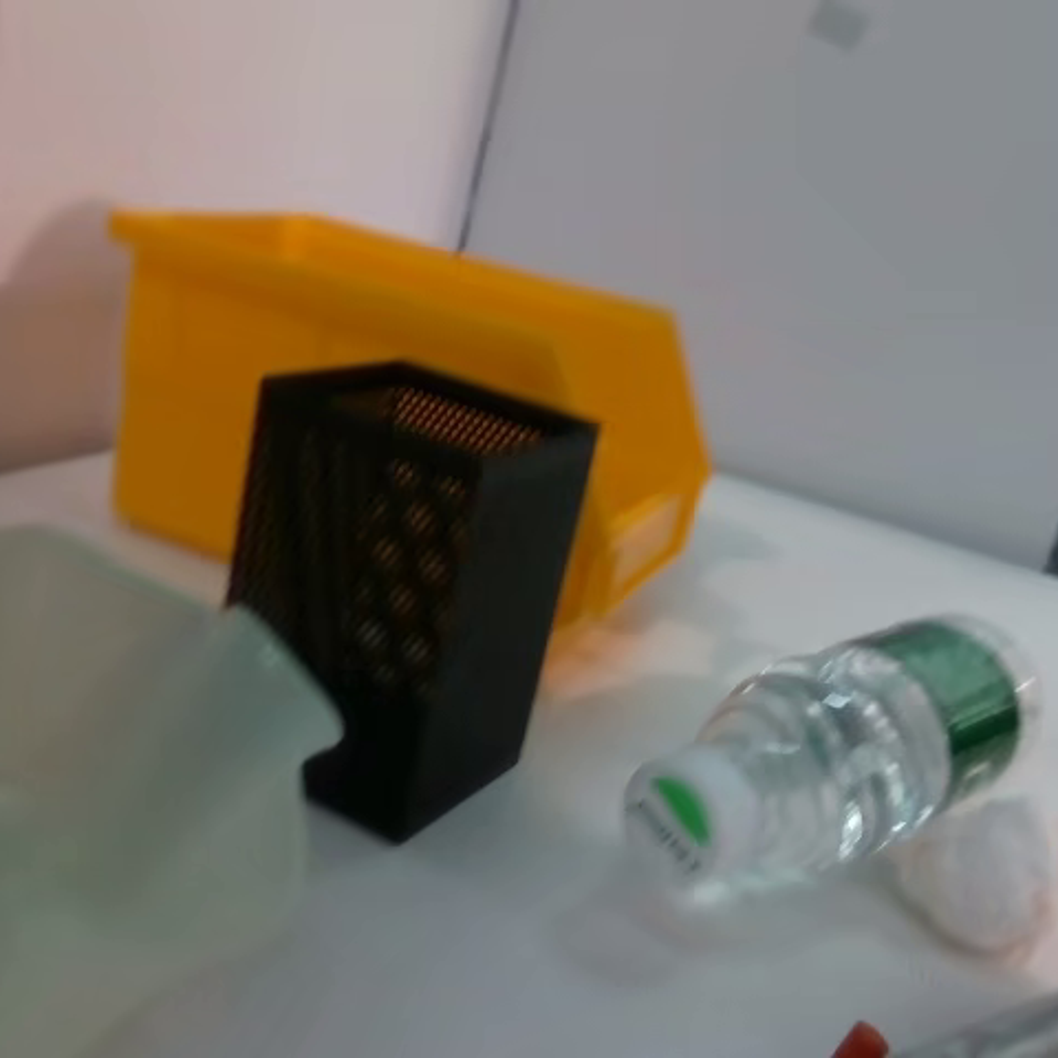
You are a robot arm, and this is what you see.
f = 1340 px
**To pick up the paper ball, how wide is it across (m)?**
0.043 m

**What is the direct line distance between the paper ball at pixel x=988, y=867 and the pen holder at pixel x=419, y=598 (m)?**
0.171 m

